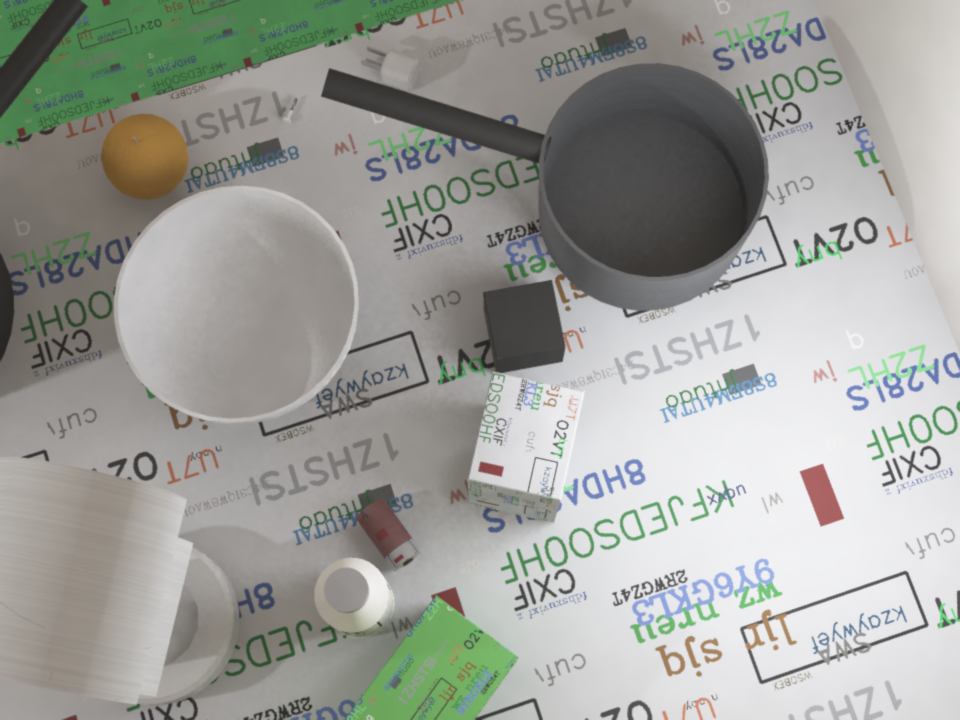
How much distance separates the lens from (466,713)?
3.706ft

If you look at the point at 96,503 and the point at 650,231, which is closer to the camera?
the point at 96,503

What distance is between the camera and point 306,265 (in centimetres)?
125.5

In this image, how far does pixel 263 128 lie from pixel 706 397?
0.415m

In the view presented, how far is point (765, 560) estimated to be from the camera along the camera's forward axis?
1221 millimetres

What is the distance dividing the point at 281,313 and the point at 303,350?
0.036 metres

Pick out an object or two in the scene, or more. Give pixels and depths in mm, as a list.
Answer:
- cube [524, 326]: 1209 mm
- battery [388, 534]: 1201 mm

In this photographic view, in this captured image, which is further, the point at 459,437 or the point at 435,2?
the point at 435,2

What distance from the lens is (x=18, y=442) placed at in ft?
4.085

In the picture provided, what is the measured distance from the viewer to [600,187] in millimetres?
1284

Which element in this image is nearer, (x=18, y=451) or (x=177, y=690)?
(x=177, y=690)

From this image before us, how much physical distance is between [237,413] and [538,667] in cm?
29.5

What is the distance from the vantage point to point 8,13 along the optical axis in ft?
6.930

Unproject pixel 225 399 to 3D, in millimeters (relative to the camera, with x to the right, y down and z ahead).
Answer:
(-194, 30, 1232)

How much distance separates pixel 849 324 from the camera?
4.141ft

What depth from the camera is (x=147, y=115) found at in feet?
4.105

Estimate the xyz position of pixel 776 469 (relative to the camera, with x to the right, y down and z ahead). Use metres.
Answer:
(0.227, 0.084, 1.237)

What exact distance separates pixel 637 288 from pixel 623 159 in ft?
0.462
